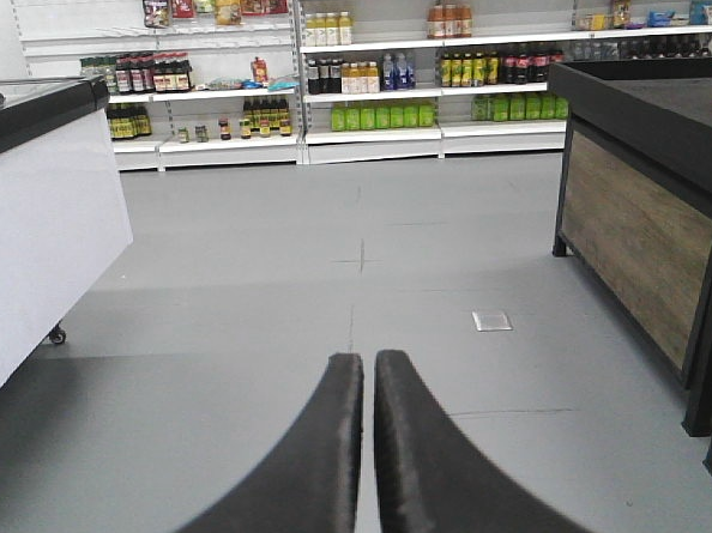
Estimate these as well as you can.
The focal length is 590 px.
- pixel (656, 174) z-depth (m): 1.52
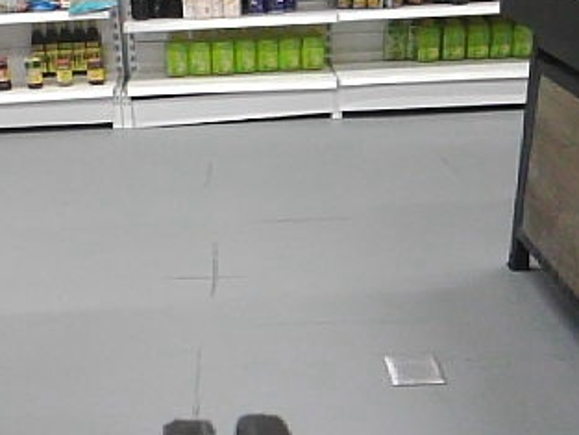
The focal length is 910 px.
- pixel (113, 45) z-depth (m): 4.11
